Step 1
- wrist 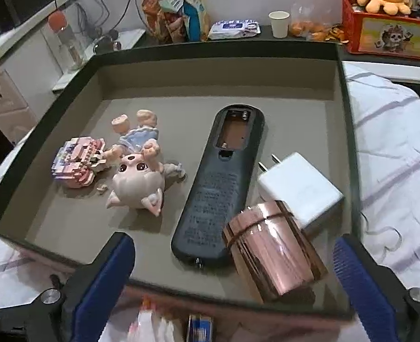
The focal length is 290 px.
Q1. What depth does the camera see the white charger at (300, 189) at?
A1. Its depth is about 187 mm.

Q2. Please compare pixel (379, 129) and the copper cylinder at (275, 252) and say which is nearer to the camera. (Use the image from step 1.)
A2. The closer one is the copper cylinder at (275, 252).

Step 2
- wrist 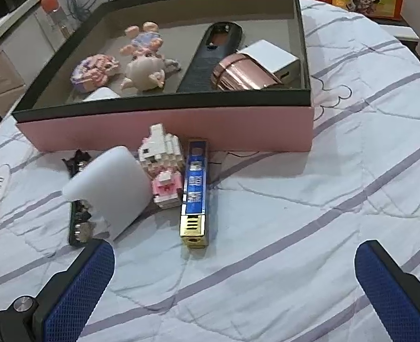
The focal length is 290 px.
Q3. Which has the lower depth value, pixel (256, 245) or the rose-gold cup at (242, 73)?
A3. I'd say pixel (256, 245).

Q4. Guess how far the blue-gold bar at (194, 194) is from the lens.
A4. The blue-gold bar at (194, 194) sits about 191 mm away.

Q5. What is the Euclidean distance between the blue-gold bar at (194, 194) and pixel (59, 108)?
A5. They're about 143 mm apart.

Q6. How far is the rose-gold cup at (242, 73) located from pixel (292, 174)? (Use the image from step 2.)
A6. Somewhere around 84 mm.

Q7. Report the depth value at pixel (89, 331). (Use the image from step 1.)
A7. Somewhere near 70 mm.

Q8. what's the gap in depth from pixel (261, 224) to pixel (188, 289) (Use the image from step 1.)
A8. Looks like 29 mm.

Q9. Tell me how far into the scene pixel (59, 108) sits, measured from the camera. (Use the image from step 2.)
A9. Roughly 223 mm from the viewpoint.

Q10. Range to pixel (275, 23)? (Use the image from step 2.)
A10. Close to 323 mm.

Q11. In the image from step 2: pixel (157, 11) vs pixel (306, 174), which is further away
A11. Farther: pixel (157, 11)

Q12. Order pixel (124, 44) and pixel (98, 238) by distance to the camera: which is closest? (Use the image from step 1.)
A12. Pixel (98, 238) is in front.

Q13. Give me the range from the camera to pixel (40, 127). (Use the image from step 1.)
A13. About 252 mm from the camera.

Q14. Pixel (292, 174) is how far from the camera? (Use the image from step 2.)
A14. Estimated at 201 mm.

